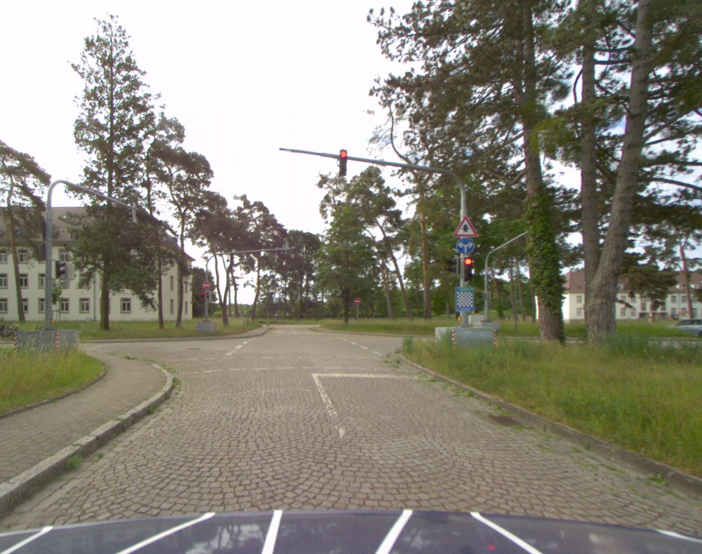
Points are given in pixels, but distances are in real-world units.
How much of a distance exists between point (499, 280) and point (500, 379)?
78980mm

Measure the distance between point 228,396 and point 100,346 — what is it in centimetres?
1566

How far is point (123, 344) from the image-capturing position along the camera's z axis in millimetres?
19710

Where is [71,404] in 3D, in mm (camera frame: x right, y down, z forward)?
(-5083, 2287, 5952)

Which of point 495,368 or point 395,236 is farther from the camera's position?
point 395,236

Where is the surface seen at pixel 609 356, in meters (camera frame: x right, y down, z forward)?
(6.73, 2.25, 11.71)

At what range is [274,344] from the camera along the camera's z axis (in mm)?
20533

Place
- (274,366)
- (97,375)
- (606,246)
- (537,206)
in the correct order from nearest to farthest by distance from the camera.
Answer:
(97,375), (274,366), (606,246), (537,206)

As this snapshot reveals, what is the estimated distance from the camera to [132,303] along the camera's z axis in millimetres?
48729

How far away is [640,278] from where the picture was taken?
1432 inches

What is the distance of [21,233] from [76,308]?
40.4 ft

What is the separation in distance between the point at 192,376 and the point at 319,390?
4.47m

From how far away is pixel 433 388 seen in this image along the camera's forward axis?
31.0ft

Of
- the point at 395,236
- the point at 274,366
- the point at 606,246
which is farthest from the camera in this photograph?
the point at 395,236

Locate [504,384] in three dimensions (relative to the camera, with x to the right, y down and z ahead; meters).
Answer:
(2.98, 2.21, 8.31)

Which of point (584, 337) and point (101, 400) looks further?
point (584, 337)

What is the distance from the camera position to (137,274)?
2385cm

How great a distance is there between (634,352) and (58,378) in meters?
13.7

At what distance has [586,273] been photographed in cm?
1473

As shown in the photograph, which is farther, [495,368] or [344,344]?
[344,344]

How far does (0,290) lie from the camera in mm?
45692

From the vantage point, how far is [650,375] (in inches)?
318

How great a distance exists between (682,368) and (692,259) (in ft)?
287
